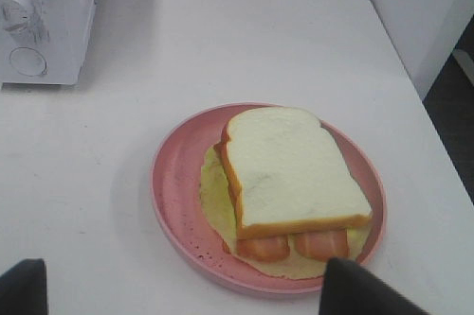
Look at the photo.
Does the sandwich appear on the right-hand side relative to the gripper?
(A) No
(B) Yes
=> B
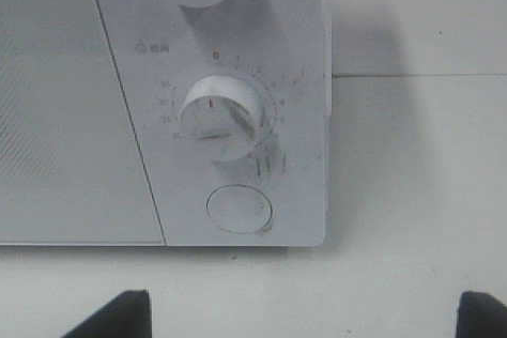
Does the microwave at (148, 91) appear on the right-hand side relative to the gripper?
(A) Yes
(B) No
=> B
